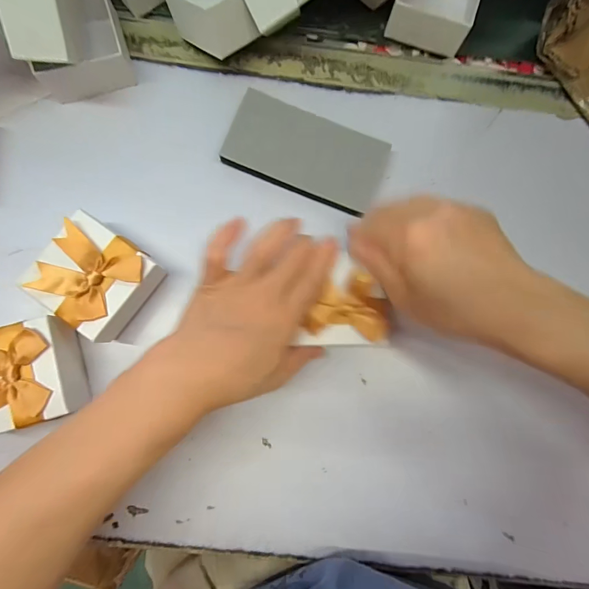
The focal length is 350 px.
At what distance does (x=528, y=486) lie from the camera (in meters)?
0.281

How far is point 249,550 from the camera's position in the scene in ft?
0.867

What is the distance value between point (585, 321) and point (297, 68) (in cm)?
29.1

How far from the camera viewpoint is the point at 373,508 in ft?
0.893

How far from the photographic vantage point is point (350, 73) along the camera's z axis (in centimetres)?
31.2

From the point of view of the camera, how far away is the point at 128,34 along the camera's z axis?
1.001ft

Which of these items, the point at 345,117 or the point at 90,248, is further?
the point at 345,117

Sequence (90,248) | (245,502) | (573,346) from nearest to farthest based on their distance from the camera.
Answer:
1. (573,346)
2. (90,248)
3. (245,502)

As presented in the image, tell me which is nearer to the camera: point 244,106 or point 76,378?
point 76,378

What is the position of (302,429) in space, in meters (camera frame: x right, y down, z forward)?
(0.006, 0.107, 0.277)

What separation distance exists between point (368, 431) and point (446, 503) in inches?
3.26

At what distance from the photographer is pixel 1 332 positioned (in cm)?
24.0

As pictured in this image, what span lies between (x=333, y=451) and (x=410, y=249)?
0.172 metres

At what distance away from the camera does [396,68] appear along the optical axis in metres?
0.316

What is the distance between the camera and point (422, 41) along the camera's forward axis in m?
0.312

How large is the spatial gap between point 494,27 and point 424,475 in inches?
16.66

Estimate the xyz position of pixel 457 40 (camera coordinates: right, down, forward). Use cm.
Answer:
(14.1, -22.0, 30.3)

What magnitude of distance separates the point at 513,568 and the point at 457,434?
106 mm

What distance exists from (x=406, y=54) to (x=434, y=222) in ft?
0.763

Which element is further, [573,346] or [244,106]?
[244,106]

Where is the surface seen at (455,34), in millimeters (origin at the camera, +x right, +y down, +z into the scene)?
(138, -222, 299)

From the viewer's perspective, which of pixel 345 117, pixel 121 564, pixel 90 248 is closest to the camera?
pixel 90 248

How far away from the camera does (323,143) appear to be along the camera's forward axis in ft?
0.940
